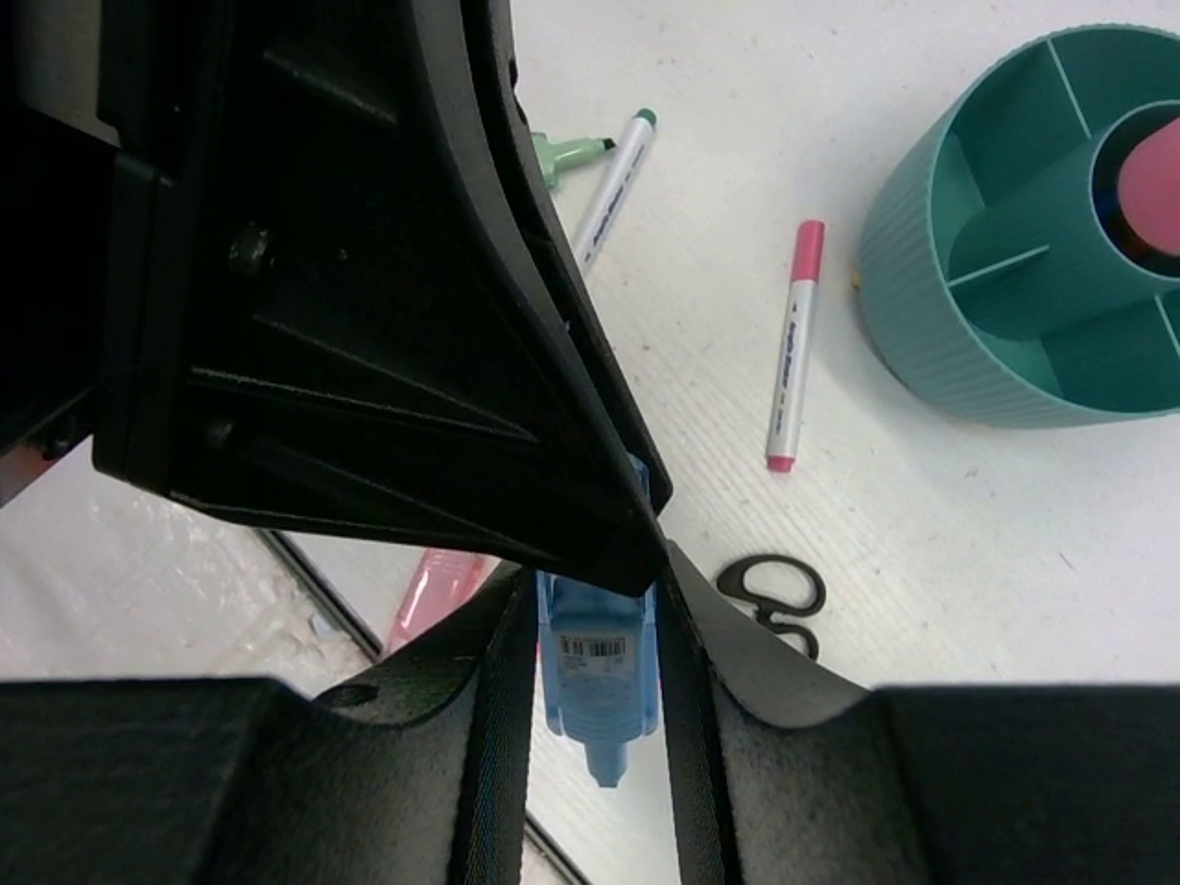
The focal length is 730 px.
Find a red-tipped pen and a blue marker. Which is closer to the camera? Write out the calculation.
Red-tipped pen: pixel (793, 345), depth ≈ 34.5 cm
Blue marker: pixel (594, 649), depth ≈ 13.7 cm
Depths: 13.7 < 34.5
Closer: blue marker
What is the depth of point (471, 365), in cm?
9.9
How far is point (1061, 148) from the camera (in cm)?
27.5
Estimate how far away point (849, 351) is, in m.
0.354
